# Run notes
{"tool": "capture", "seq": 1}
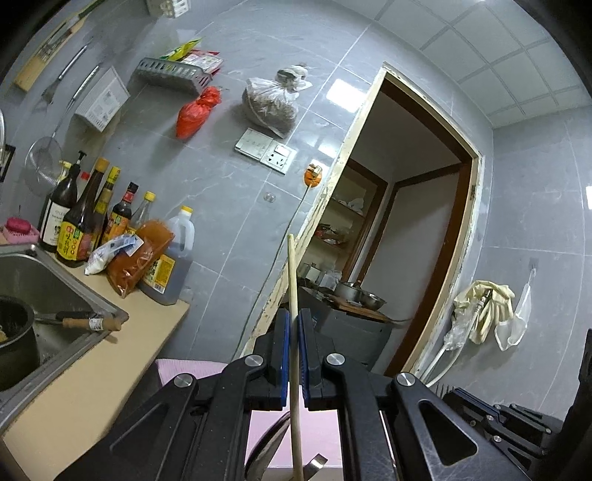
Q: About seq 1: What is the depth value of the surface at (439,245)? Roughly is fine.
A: Approx. 117 cm.
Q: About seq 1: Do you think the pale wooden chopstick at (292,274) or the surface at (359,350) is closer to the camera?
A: The pale wooden chopstick at (292,274).
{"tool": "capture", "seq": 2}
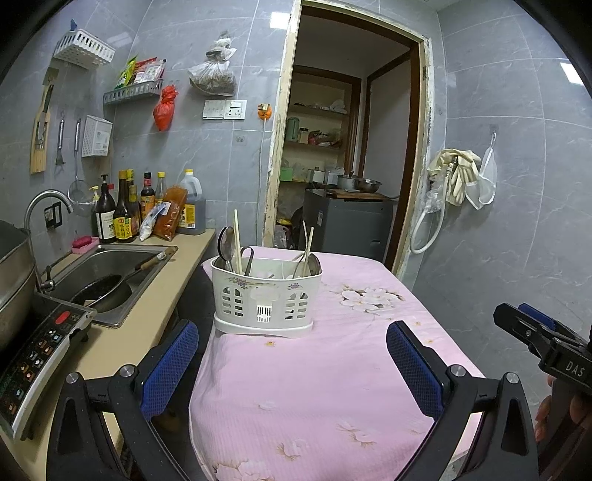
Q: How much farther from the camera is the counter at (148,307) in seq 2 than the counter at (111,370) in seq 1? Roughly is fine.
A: 19 cm.
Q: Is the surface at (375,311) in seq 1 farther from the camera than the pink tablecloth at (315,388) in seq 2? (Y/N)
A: Y.
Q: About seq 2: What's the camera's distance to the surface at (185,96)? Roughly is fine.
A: Approx. 68 cm.
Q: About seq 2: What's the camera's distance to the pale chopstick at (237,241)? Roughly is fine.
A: Approx. 38 cm.
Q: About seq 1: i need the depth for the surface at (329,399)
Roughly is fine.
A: Approx. 7 cm.
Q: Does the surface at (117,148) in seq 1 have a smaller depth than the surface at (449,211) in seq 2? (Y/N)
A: Y.
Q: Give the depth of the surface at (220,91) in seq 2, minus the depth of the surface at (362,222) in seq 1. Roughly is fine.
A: -141 cm.
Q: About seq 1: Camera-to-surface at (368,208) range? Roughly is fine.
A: Approx. 206 cm.
